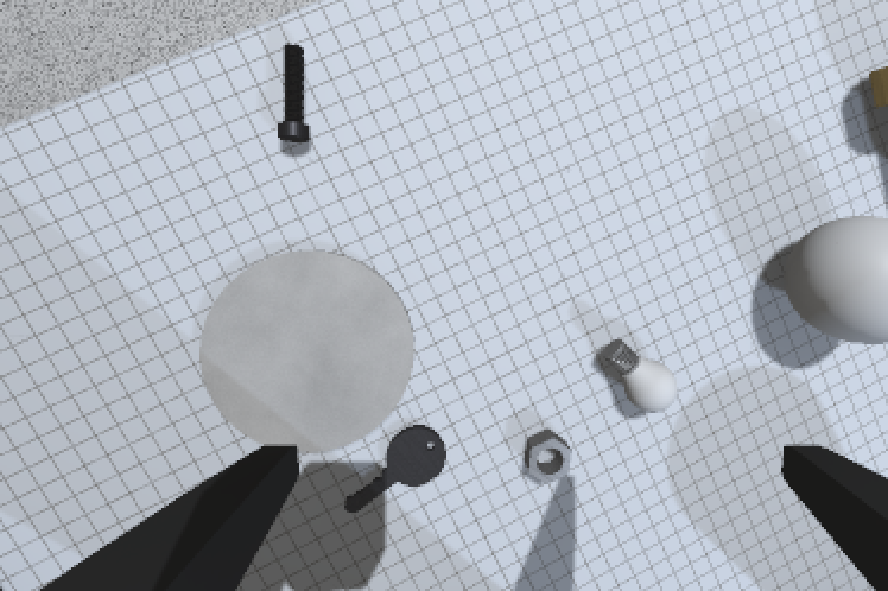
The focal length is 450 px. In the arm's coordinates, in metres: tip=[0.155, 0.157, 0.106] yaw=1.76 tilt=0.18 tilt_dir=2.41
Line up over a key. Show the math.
Key: pixel (404, 464)
Where the gripper would land: (483, 335)
Gap right in the picture: about -0.036 m
Gap up in the picture: about -0.056 m
Picture right, in the arm's axes = (cos(yaw), sin(yaw)) = (cos(1.76), sin(1.76)) = (-0.188, 0.982)
Picture up, in the arm's axes = (-sin(yaw), cos(yaw)) = (-0.982, -0.188)
Move = gap right * picture right + gap up * picture up = -0.036 * (-0.188, 0.982) + (-0.056) * (-0.982, -0.188) = (0.062, -0.025) m
New position = tip + move = (0.155, 0.157) + (0.062, -0.025) = (0.217, 0.132) m
Distance to move = sqrt(0.062^2 + (-0.025)^2) = 0.067 m
Lined up before the move (within 0.02 m)? 0.067 >= 0.02, so no
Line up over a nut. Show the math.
Nut: pixel (549, 466)
Where the gripper would land: (483, 335)
Gap right in the picture: about 0.032 m
Gap up in the picture: about -0.063 m
Picture right, in the arm's axes = (cos(yaw), sin(yaw)) = (cos(1.76), sin(1.76)) = (-0.188, 0.982)
Picture up, in the arm's axes = (-sin(yaw), cos(yaw)) = (-0.982, -0.188)
Move = gap right * picture right + gap up * picture up = 0.032 * (-0.188, 0.982) + (-0.063) * (-0.982, -0.188) = (0.056, 0.043) m
New position = tip + move = (0.155, 0.157) + (0.056, 0.043) = (0.211, 0.200) m
Distance to move = sqrt(0.056^2 + 0.043^2) = 0.071 m
Lined up before the move (within 0.02 m)? 0.071 >= 0.02, so no
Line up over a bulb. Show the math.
Bulb: pixel (642, 378)
Where the gripper would land: (483, 335)
Gap right in the picture: about 0.069 m
Gap up in the picture: about -0.016 m
Picture right, in the arm's axes = (cos(yaw), sin(yaw)) = (cos(1.76), sin(1.76)) = (-0.188, 0.982)
Picture up, in the arm's axes = (-sin(yaw), cos(yaw)) = (-0.982, -0.188)
Move = gap right * picture right + gap up * picture up = 0.069 * (-0.188, 0.982) + (-0.016) * (-0.982, -0.188) = (0.003, 0.071) m
New position = tip + move = (0.155, 0.157) + (0.003, 0.071) = (0.158, 0.228) m
Distance to move = sqrt(0.003^2 + 0.071^2) = 0.071 m
Lined up before the move (within 0.02 m)? 0.071 >= 0.02, so no
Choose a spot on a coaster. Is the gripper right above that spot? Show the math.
Coaster: pixel (307, 350)
Where the gripper would land: (483, 335)
Gap right in the picture: about -0.077 m
Gap up in the picture: about -0.002 m
Picture right, in the arm's axes = (cos(yaw), sin(yaw)) = (cos(1.76), sin(1.76)) = (-0.188, 0.982)
Picture up, in the arm's axes = (-sin(yaw), cos(yaw)) = (-0.982, -0.188)
Move = gap right * picture right + gap up * picture up = -0.077 * (-0.188, 0.982) + (-0.002) * (-0.982, -0.188) = (0.016, -0.075) m
New position = tip + move = (0.155, 0.157) + (0.016, -0.075) = (0.171, 0.082) m
Distance to move = sqrt(0.016^2 + (-0.075)^2) = 0.077 m
Lined up (within 0.02 m)? 0.077 >= 0.02, so no
